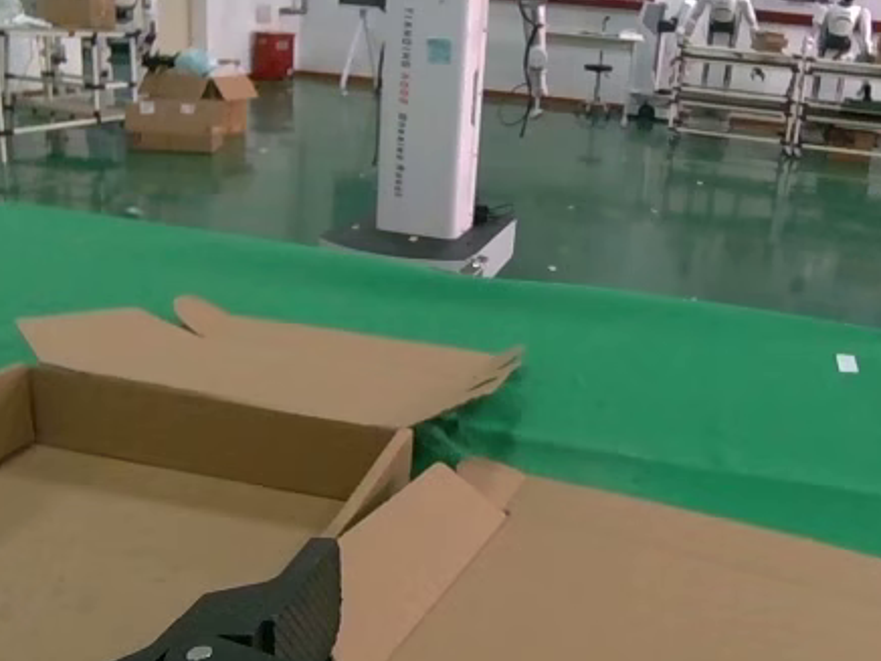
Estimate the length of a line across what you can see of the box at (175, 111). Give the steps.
Real span ≈ 73.9 cm
Opposite edges: (128, 110), (247, 114)
Span in pixels = √((247 - 128)² + (114 - 110)²) = 119 px
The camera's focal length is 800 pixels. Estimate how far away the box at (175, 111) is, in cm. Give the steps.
Distance from the camera = focal length · real span / span in pixels = 800 · 73.9 / 119 = 496.8 cm
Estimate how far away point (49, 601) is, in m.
0.37
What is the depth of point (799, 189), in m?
4.87
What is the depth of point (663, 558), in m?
0.42
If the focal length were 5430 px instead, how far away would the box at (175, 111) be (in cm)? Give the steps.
Distance from the camera = focal length · real span / span in pixels = 5430 · 73.9 / 119 = 3372.1 cm
